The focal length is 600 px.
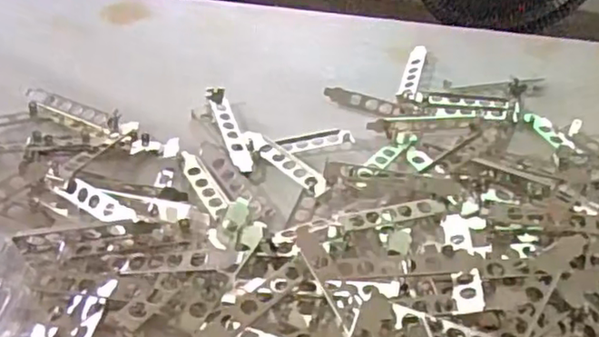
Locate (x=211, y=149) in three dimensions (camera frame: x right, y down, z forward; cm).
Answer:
(-8.6, -1.9, 58.3)

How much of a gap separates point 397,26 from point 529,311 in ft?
1.591

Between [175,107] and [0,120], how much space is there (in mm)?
179

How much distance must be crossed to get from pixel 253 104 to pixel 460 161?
8.81 inches

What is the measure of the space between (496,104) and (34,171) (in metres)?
0.470

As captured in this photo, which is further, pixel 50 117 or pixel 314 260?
pixel 50 117

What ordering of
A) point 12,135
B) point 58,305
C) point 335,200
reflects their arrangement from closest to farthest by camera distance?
point 58,305 < point 335,200 < point 12,135

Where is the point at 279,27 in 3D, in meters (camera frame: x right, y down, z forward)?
(-0.027, -0.184, 0.781)

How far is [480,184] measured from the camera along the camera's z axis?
538mm

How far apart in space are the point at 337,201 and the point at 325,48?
0.896ft

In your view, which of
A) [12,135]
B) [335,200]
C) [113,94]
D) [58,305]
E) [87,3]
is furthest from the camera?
[87,3]

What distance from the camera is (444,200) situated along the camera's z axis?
0.533 meters

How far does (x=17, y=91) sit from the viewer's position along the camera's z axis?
2.168 ft

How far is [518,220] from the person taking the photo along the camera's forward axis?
50.5 centimetres

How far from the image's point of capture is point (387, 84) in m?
0.681

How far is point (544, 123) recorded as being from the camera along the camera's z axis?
0.632 m

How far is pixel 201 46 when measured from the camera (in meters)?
0.741

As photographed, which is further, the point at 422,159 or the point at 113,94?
the point at 113,94

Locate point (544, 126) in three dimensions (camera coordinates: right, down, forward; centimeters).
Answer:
(25.4, -4.3, 62.8)

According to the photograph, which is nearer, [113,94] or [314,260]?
[314,260]

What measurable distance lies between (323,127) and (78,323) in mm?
304

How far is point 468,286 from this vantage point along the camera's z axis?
0.420 meters

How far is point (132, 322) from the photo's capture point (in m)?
0.400
